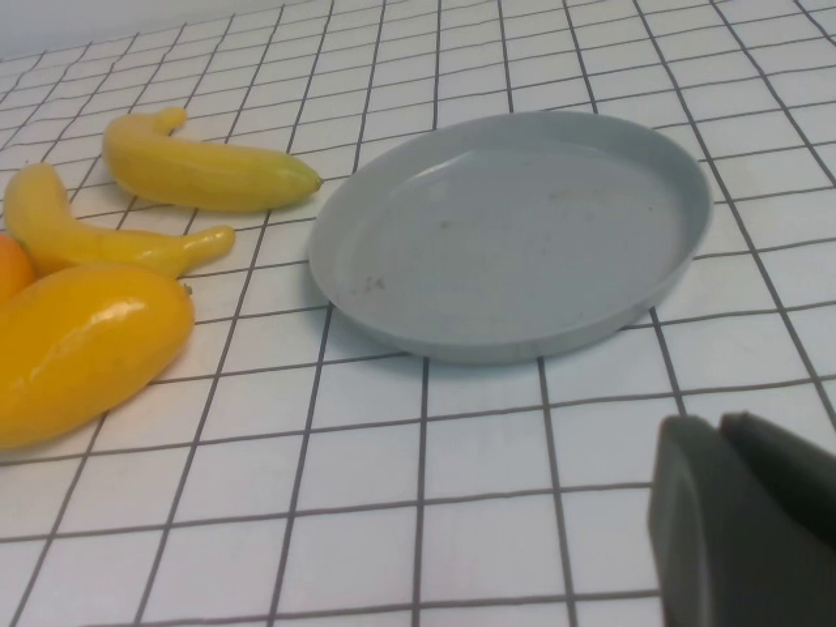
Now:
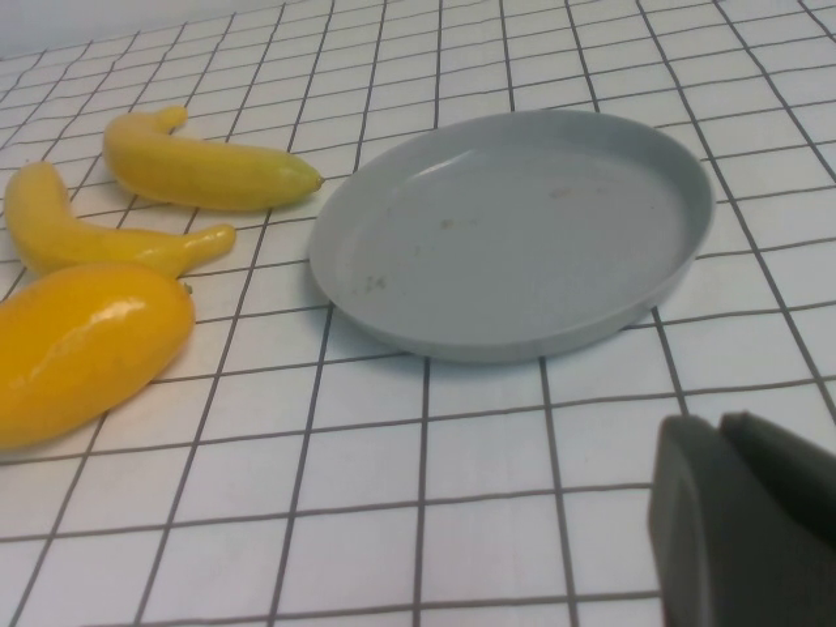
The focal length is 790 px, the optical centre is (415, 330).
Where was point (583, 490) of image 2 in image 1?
[582, 489]
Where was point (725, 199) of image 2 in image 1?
[723, 200]
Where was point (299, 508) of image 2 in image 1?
[299, 508]
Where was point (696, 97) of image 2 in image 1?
[694, 98]
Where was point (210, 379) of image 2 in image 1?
[210, 379]
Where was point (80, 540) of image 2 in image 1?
[80, 540]
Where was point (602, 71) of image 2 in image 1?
[601, 72]
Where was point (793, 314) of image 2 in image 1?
[790, 314]
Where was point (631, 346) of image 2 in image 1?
[629, 346]
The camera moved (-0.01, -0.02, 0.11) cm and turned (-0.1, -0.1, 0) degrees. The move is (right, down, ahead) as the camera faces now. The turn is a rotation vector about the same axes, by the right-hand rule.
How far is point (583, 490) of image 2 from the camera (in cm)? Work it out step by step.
In image 1: (582, 489)
Lens distortion: small
Corrected for the turn = (582, 489) rotated by (0.1, 0.1, 0) degrees = (583, 488)
Disparity in y = 488 - 490 = -2 px, too small to triangulate
Estimated depth ≈ 27.6 cm
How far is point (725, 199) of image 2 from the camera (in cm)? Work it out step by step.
In image 1: (723, 200)
Lens distortion: small
Corrected for the turn = (723, 200) rotated by (0.1, 0.1, 0) degrees = (725, 198)
Disparity in y = 198 - 199 = -1 px, too small to triangulate
Estimated depth ≈ 38.1 cm
